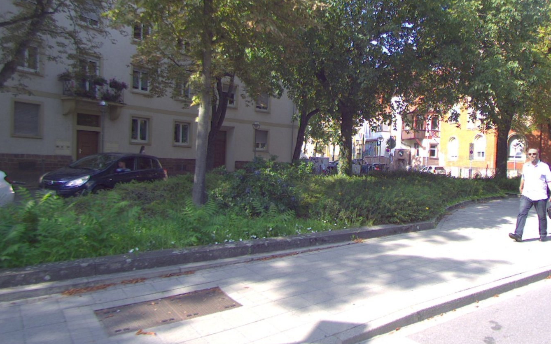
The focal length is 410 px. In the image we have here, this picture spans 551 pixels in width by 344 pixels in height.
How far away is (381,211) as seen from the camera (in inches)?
303

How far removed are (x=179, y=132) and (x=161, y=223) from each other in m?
22.4

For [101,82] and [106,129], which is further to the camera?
[106,129]

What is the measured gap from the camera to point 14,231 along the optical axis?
4.65m

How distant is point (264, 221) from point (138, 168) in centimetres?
762

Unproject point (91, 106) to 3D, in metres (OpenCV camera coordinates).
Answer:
(-10.18, -3.50, 23.70)

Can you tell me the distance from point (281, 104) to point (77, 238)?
29114 millimetres

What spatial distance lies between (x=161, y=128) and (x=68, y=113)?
572 cm

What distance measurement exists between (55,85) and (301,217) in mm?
18795

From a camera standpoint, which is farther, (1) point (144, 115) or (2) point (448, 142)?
(2) point (448, 142)

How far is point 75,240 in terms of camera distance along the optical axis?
4944 mm

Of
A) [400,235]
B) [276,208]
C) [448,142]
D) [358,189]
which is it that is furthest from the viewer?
[448,142]

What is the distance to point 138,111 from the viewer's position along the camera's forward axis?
85.2 ft

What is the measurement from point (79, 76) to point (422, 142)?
47465 mm

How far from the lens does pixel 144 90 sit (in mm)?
26389

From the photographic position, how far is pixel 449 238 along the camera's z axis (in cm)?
704

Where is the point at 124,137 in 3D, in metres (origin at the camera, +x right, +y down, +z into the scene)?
(-8.99, -1.97, 25.35)

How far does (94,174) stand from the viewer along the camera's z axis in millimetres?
11368

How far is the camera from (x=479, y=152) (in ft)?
134

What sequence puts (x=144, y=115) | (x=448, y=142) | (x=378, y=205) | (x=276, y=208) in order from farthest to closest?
(x=448, y=142), (x=144, y=115), (x=378, y=205), (x=276, y=208)

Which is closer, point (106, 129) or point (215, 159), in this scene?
point (106, 129)

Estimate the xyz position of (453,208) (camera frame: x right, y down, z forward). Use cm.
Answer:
(485, 97, 1078)

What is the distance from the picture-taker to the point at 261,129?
32589 millimetres
